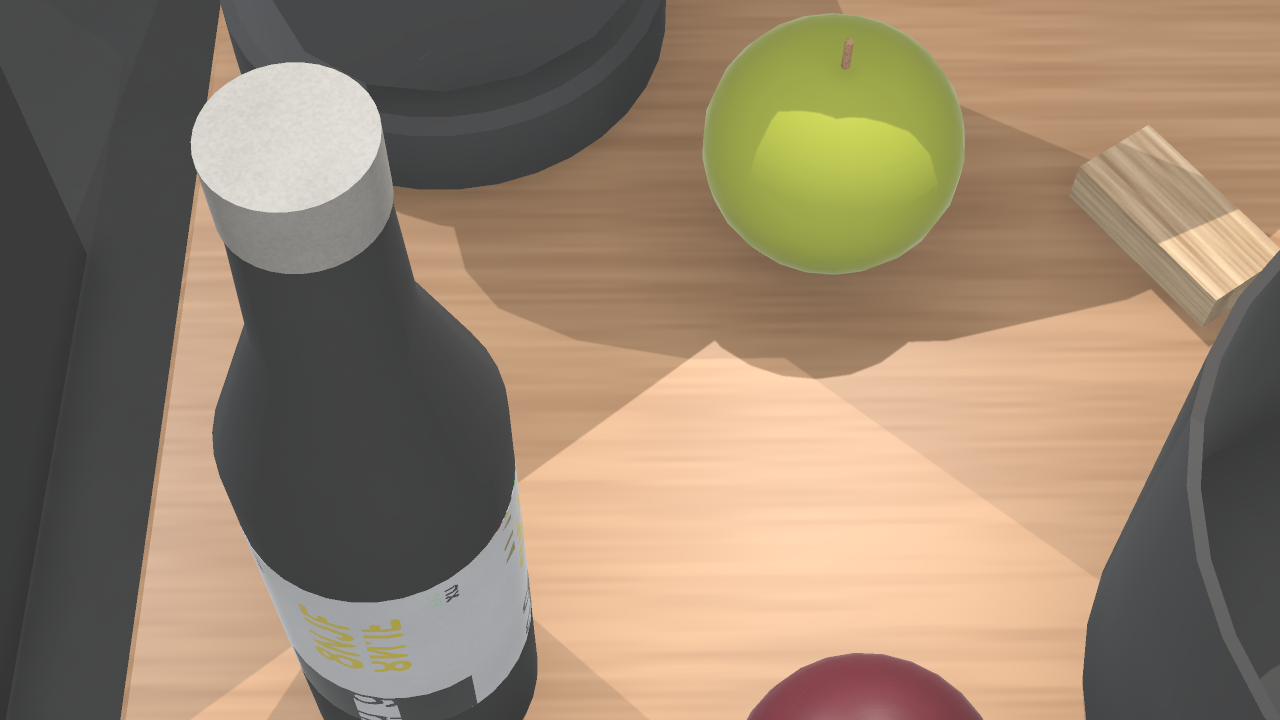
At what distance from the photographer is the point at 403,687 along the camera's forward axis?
407mm

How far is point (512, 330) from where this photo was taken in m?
0.535

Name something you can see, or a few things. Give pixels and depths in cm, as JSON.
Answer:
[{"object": "bottle", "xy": [360, 418], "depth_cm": 32.4}]

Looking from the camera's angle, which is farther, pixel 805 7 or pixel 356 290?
pixel 805 7

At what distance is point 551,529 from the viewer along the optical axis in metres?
0.501

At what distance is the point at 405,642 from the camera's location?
385mm

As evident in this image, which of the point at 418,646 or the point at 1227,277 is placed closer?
the point at 418,646

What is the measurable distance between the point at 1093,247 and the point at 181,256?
1.057 m

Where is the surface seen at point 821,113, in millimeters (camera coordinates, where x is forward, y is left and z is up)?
(491, -50, 68)

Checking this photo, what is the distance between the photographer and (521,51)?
0.528m

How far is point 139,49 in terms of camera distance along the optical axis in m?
1.585

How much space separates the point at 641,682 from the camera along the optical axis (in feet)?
1.568

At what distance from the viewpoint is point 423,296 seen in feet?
1.095

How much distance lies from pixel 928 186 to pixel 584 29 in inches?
4.42

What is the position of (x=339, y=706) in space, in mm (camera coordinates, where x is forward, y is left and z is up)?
(430, 73, -84)

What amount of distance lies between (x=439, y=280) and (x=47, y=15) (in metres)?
1.196

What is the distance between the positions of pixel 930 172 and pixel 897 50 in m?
0.036
